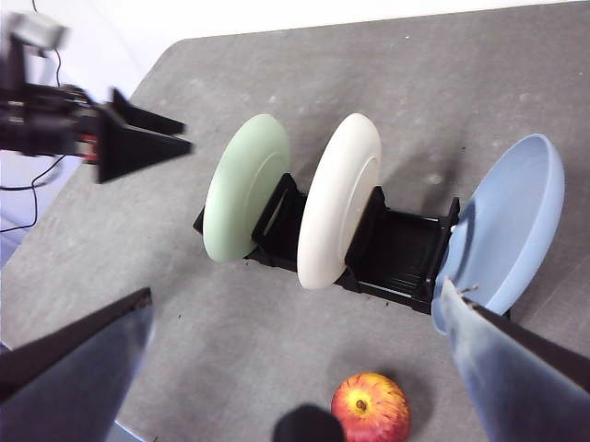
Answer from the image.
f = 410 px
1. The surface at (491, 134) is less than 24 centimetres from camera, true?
No.
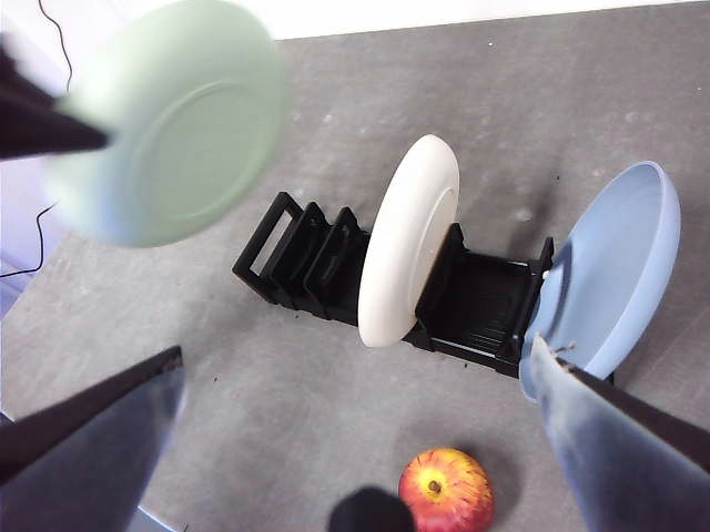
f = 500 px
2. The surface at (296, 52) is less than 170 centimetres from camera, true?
Yes.
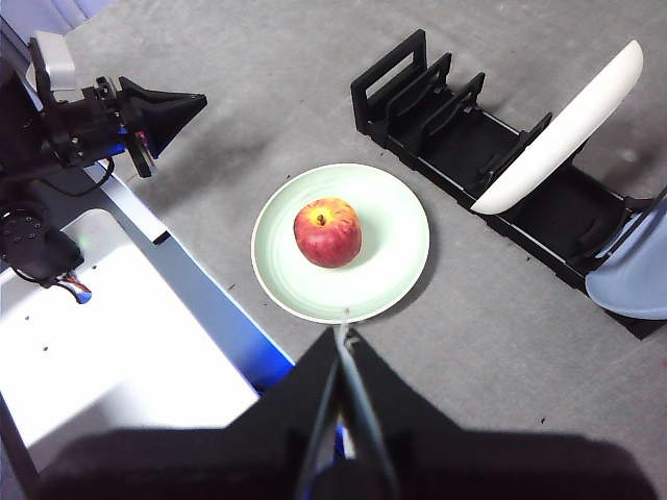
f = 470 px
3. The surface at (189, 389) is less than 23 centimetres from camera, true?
No.
